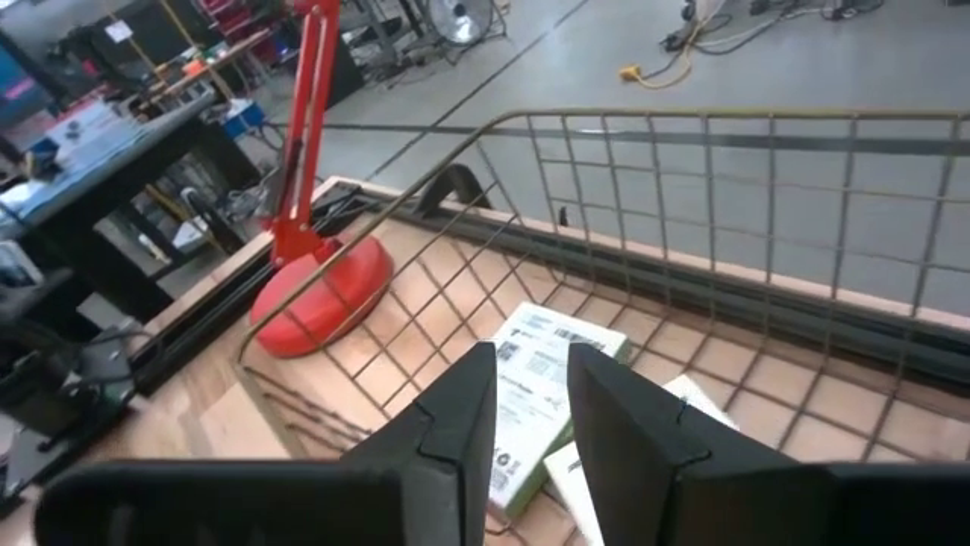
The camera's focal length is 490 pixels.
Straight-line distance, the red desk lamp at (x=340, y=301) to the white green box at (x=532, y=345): 0.20 metres.
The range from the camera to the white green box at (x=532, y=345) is 0.30 metres.
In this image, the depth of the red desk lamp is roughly 0.42 metres.
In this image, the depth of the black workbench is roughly 0.74 metres.
